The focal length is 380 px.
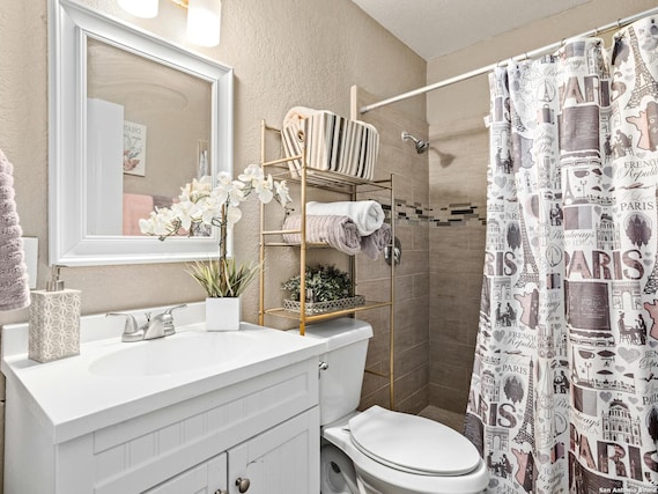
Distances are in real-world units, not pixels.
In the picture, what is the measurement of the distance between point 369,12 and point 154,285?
184cm

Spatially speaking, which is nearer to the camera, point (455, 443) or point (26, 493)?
point (26, 493)

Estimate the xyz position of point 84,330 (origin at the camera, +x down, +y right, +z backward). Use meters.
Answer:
(0.23, -0.68, -1.06)

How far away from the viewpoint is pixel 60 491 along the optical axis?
2.10 feet

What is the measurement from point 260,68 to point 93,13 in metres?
0.61

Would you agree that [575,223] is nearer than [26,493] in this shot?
No

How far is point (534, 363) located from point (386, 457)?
71 cm

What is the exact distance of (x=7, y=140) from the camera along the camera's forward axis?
37.7 inches

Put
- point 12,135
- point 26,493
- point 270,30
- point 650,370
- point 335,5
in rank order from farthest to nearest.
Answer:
1. point 335,5
2. point 270,30
3. point 650,370
4. point 12,135
5. point 26,493

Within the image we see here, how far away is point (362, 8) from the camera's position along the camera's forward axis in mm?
2073

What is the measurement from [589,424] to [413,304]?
117cm

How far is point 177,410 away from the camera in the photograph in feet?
2.64

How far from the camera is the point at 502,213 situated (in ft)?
5.25

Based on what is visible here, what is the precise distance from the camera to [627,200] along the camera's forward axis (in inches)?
51.3

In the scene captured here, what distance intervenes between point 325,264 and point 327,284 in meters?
0.23

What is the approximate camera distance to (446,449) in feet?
4.18

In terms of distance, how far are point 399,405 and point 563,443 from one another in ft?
3.17

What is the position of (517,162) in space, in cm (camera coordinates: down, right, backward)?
(-35, 77, -157)

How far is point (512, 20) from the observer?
218cm

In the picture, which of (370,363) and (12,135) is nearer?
(12,135)

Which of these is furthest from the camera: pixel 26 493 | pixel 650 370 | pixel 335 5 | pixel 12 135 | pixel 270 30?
pixel 335 5

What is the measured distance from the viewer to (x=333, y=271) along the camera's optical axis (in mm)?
1671

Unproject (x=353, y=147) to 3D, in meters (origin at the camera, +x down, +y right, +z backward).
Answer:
(-0.42, 0.10, -1.60)
